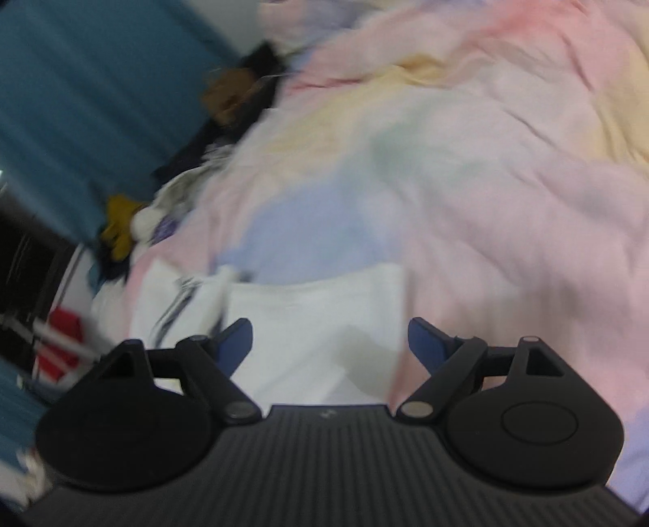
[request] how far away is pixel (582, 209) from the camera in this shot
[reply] 17.7 cm
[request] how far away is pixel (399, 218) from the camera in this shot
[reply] 29.9 cm
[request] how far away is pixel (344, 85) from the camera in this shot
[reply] 55.5 cm
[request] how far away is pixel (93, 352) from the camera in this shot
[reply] 110.7 cm
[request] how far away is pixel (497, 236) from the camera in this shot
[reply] 21.6 cm
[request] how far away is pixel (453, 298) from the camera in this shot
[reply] 22.5 cm
